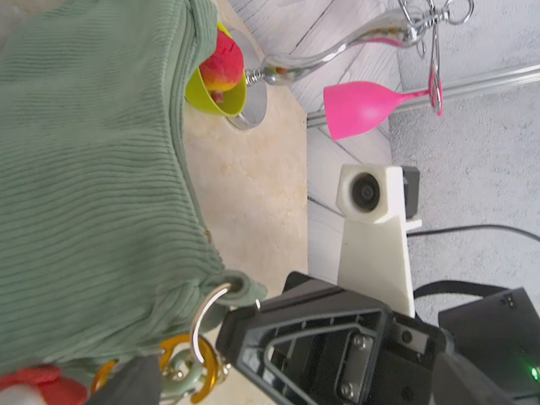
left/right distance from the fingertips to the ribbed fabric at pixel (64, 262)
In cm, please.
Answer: left by 10.1
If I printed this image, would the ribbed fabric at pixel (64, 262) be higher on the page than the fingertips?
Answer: yes
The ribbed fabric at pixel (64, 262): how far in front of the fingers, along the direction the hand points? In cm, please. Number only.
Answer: 5.3
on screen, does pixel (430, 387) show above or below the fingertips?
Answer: below
